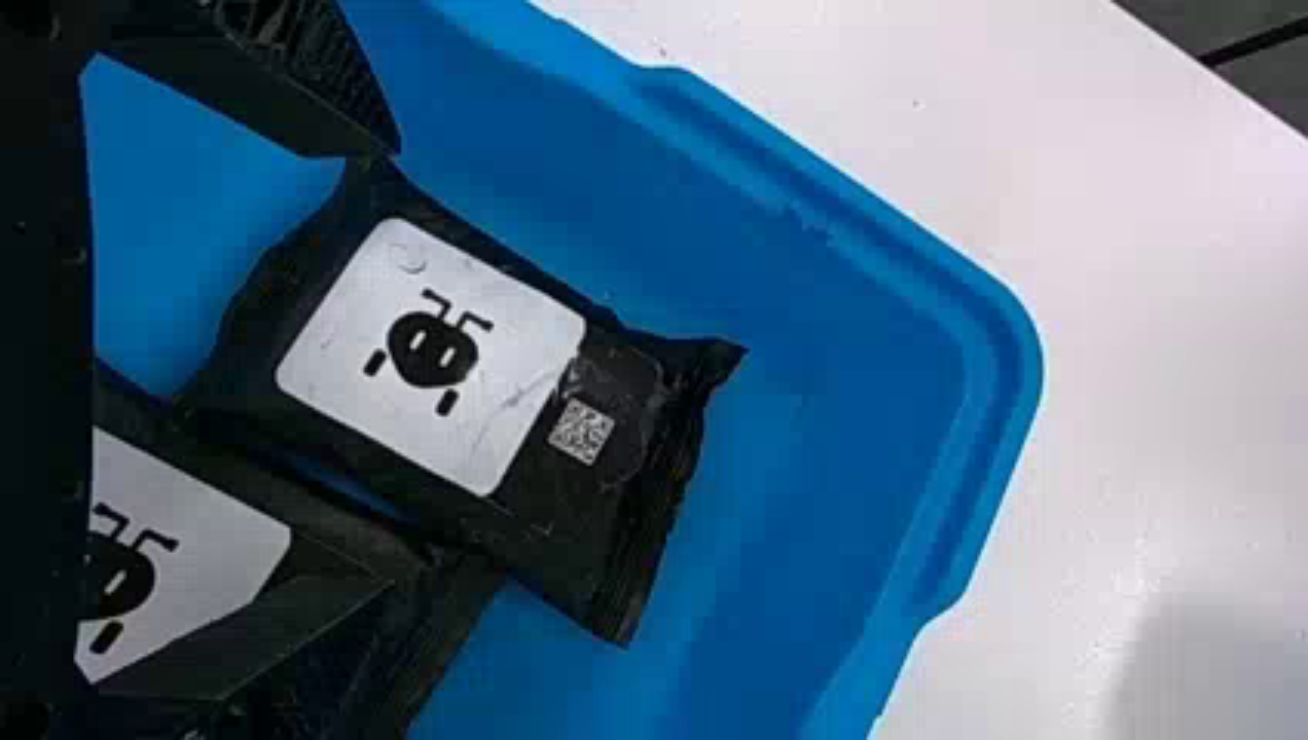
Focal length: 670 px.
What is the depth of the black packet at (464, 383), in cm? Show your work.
Physical size ~ 13.6 cm
Edges: (254, 275), (682, 495)
Size in pixels = sqrt((682 - 254)**2 + (495 - 275)**2) = 481 px
Distance from the camera = focal length * physical size / size in pixels = 670 * 13.6 / 481 = 18.9 cm
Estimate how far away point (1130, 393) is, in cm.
26.0
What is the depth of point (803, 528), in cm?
19.8
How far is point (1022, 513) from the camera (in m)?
0.245
